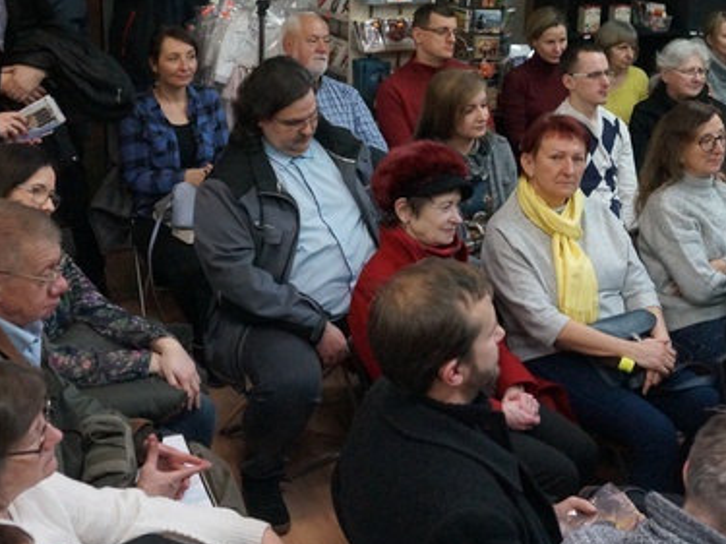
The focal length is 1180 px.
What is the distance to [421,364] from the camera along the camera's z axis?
2.30 metres

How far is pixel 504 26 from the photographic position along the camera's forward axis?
21.2 feet

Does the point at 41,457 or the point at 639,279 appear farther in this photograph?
the point at 639,279

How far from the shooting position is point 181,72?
4.68 meters

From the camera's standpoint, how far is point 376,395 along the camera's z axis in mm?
2449

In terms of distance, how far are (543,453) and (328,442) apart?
1.28 metres

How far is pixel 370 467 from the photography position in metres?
2.33

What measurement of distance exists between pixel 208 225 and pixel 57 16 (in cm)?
176

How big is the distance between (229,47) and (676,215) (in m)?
2.46

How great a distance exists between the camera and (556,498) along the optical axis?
10.4 feet

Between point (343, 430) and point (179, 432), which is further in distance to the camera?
point (343, 430)

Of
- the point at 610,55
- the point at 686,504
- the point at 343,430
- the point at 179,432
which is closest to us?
the point at 686,504

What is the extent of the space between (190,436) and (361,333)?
0.56m

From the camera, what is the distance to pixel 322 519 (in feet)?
12.4

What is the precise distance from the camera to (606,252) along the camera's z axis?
12.3ft

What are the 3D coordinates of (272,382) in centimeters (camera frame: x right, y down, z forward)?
(-27, 33, 361)

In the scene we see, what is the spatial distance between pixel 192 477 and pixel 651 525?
4.18ft

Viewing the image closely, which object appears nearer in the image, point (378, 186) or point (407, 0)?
point (378, 186)

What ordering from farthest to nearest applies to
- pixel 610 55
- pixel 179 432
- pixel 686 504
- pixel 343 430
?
pixel 610 55 > pixel 343 430 > pixel 179 432 > pixel 686 504

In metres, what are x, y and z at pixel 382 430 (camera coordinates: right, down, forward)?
(0.04, 0.31, 2.35)

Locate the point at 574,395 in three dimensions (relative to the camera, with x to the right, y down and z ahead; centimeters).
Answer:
(64, 38, 355)

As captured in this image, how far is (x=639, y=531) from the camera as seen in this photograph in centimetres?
195

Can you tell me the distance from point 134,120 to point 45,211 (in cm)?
157
